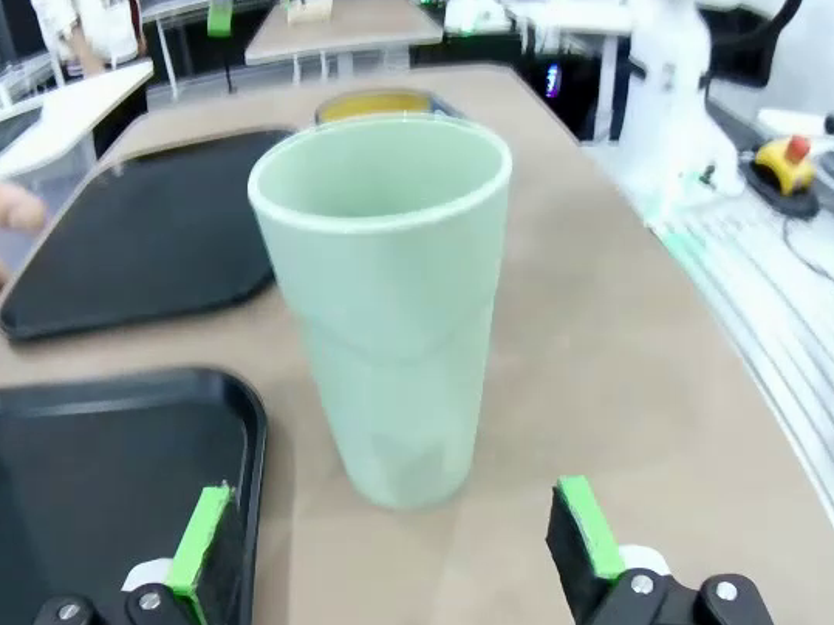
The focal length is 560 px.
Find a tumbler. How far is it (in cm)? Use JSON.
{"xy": [389, 303], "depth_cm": 16.6}
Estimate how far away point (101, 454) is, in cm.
29.0
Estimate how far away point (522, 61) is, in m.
1.673
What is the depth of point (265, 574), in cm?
23.5
